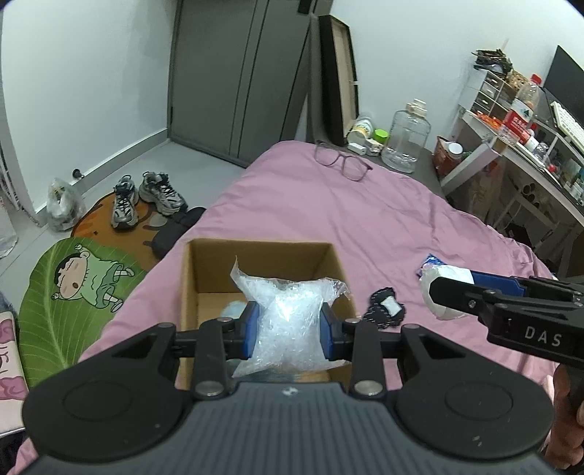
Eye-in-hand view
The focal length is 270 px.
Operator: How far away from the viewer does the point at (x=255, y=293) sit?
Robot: about 152 mm
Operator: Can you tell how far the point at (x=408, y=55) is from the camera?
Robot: about 792 mm
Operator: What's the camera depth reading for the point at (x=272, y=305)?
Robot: about 145 mm
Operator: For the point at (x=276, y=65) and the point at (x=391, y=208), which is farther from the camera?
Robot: the point at (x=276, y=65)
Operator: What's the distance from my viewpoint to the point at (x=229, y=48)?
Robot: about 1014 mm
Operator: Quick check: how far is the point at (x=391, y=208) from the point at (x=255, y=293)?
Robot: about 458 mm
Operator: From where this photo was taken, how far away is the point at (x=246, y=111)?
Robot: about 1207 mm
